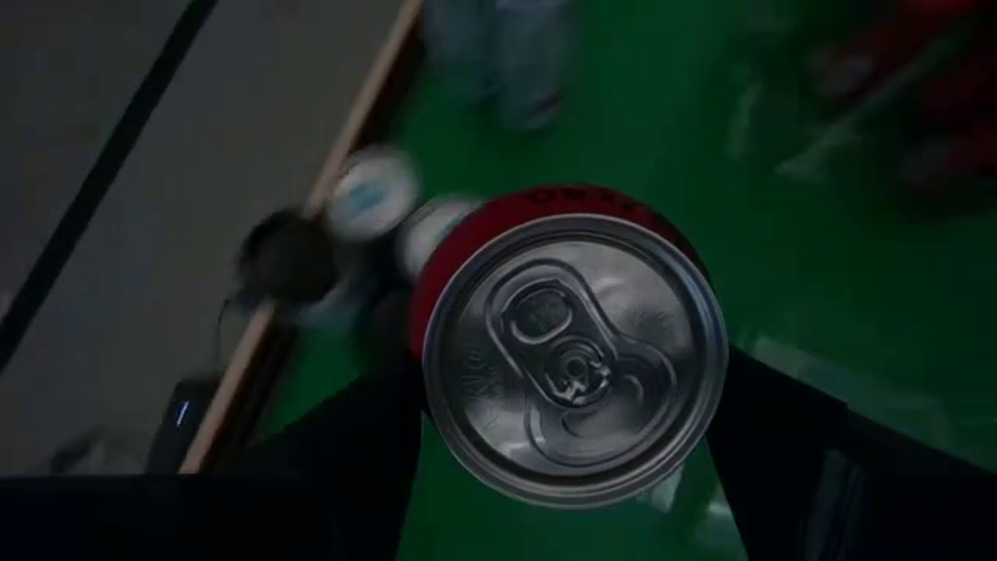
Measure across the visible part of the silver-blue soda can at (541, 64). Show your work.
Real span ≈ 5.2 cm
Edges: (494, 64), (567, 64)
Apparent span = 567 − 494 = 73 px
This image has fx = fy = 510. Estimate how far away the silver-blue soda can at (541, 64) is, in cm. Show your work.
Depth = focal length × real span / apparent span = 510 × 5.2 / 73 = 36.3 cm
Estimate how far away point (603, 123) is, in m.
0.45
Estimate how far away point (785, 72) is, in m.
0.46
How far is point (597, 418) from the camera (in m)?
0.09
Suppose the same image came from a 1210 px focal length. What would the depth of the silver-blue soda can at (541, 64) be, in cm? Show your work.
Depth = focal length × real span / apparent span = 1210 × 5.2 / 73 = 86.2 cm
